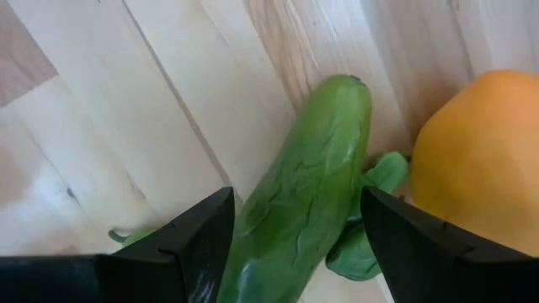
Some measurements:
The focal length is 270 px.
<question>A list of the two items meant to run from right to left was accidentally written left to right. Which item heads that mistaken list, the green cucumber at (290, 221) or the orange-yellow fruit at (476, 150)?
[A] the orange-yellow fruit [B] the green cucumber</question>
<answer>[B]</answer>
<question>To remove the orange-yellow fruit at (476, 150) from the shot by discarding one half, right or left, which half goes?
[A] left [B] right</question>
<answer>[B]</answer>
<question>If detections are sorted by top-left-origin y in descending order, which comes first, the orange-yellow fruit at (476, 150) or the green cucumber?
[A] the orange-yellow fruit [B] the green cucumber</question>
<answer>[B]</answer>
